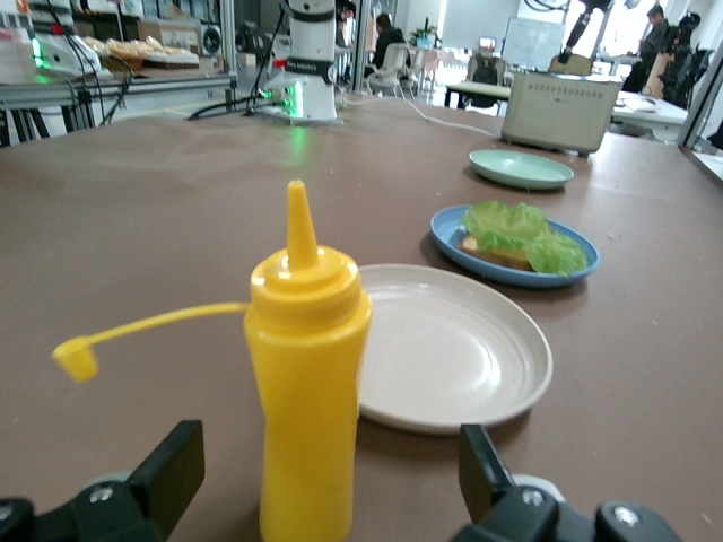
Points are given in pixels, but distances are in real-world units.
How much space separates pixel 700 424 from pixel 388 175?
1.909ft

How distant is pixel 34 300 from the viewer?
0.357 meters

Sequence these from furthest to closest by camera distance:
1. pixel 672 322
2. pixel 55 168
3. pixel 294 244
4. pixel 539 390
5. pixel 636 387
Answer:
pixel 55 168
pixel 672 322
pixel 636 387
pixel 539 390
pixel 294 244

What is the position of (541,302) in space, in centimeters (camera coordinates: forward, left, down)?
(44.6, -18.1, 3.0)

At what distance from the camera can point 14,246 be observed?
429 millimetres

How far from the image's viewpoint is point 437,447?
272 mm

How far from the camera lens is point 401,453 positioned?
265mm

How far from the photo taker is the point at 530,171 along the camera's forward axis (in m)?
0.882

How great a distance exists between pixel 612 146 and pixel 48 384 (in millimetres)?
1470

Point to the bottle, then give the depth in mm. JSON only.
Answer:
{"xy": [307, 372], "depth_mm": 142}

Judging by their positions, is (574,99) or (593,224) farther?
(574,99)

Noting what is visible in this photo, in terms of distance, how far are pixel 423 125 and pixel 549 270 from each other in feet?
2.951

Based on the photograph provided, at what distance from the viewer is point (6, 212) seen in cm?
49.2

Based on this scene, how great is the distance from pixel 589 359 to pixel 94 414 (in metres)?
0.371

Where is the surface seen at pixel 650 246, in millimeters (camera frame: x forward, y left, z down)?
(617, -406, -37)

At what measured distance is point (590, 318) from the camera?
427mm

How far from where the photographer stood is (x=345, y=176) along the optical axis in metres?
0.747

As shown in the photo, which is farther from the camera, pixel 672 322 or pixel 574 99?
pixel 574 99
